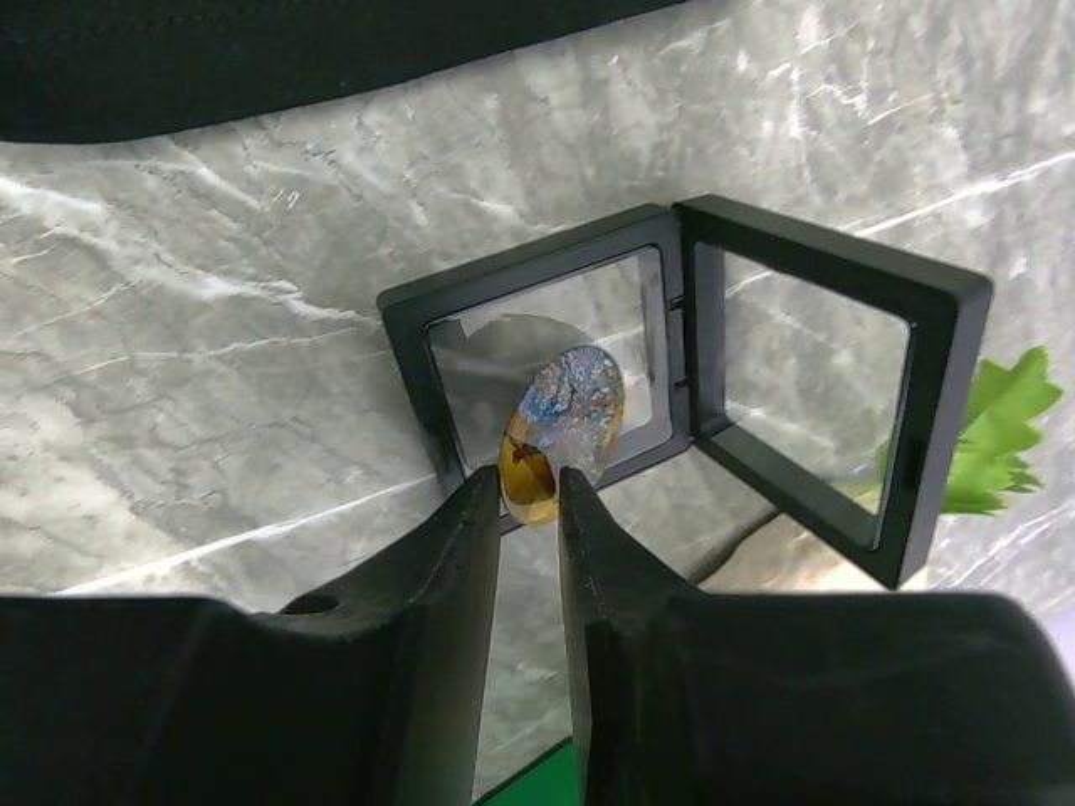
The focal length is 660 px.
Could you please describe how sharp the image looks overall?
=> Slightly soft and grainy
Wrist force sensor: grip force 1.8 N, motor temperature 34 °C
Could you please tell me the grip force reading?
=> 1.8 N
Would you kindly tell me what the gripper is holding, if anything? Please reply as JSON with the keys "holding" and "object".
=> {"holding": true, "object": "shiny oval piece with blue, silver and amber colouring"}
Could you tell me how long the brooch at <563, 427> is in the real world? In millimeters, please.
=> 46
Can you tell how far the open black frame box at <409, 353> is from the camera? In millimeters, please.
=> 138
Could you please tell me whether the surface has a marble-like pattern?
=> Yes, the grey surface has white, marble-like veins.
